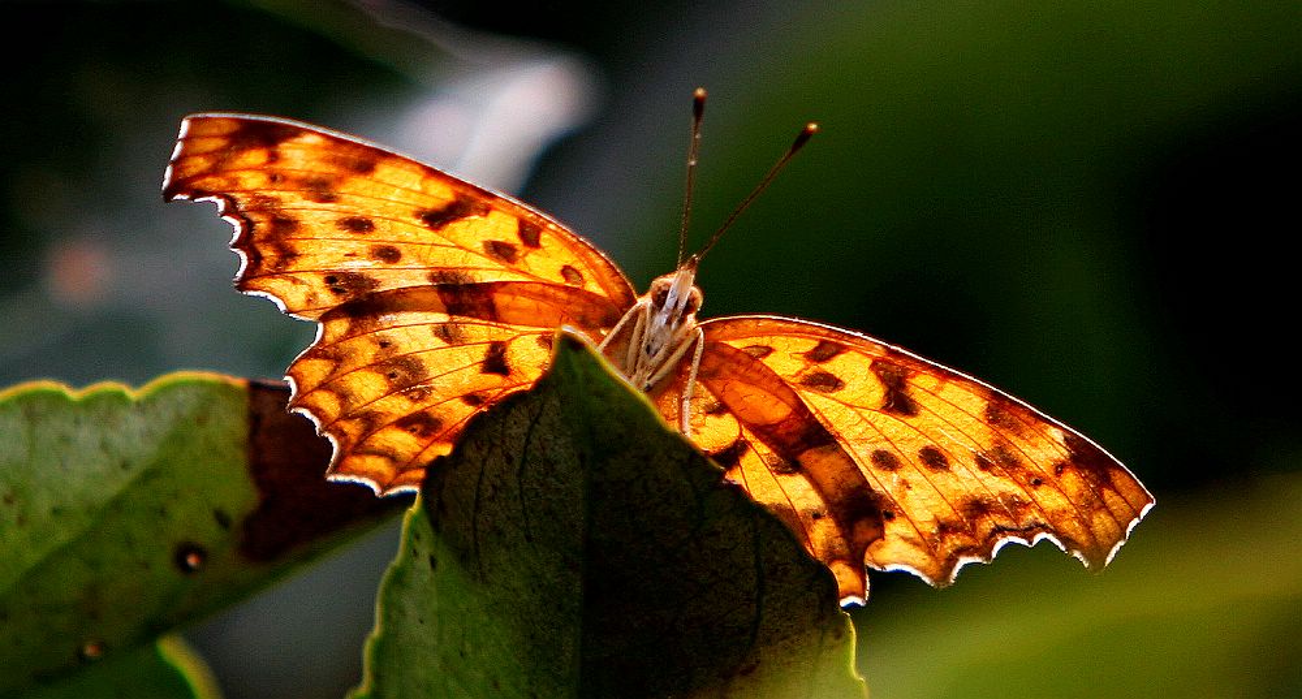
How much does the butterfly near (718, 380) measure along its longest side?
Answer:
4.9 centimeters
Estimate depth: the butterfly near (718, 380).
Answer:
9.8 centimeters
